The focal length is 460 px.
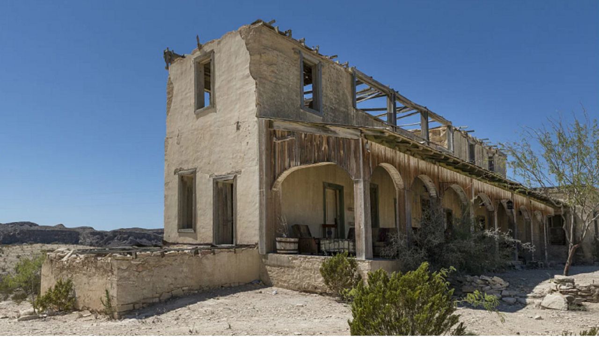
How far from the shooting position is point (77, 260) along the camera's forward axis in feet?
31.6

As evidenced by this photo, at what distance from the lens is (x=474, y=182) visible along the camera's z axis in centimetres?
1484

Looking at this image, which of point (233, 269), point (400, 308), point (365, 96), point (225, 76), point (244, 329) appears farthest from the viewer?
point (365, 96)

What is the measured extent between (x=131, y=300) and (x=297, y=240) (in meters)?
3.90

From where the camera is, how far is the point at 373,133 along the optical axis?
996 centimetres

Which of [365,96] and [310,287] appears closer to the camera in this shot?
[310,287]

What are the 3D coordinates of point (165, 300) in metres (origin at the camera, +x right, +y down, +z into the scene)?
(-2.75, 2.72, 9.48)

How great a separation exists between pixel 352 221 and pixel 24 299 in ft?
30.3

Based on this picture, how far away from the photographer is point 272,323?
300 inches

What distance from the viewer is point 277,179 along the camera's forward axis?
11398mm

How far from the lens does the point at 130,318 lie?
27.7 feet

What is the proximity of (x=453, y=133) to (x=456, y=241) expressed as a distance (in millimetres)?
10832

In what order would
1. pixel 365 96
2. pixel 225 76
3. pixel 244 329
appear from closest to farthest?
pixel 244 329, pixel 225 76, pixel 365 96

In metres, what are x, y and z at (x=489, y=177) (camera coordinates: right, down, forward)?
(6.36, 0.31, 15.42)

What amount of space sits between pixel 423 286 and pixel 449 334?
3.79 feet

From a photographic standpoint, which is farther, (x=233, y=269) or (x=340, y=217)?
(x=340, y=217)

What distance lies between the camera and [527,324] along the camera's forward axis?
307 inches

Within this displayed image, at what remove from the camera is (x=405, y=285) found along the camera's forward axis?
5.50 metres

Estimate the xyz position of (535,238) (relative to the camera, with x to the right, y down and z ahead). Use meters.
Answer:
(10.64, 3.17, 20.75)

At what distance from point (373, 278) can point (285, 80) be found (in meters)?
7.74

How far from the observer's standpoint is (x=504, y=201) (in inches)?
693

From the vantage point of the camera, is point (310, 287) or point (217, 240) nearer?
point (310, 287)

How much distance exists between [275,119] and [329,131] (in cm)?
157
